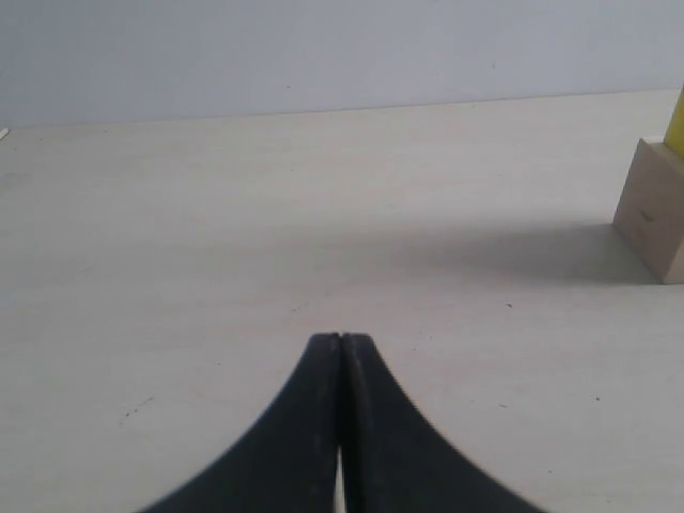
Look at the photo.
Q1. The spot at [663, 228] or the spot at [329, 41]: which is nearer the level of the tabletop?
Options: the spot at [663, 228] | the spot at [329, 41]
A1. the spot at [663, 228]

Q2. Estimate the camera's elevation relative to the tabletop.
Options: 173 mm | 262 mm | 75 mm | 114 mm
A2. 262 mm

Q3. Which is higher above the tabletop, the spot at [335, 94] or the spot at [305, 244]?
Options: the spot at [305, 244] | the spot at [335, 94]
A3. the spot at [335, 94]

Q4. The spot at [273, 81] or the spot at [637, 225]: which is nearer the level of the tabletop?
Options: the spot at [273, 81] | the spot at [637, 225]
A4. the spot at [637, 225]

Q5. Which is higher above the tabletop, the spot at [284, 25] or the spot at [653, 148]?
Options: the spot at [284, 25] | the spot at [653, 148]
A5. the spot at [284, 25]

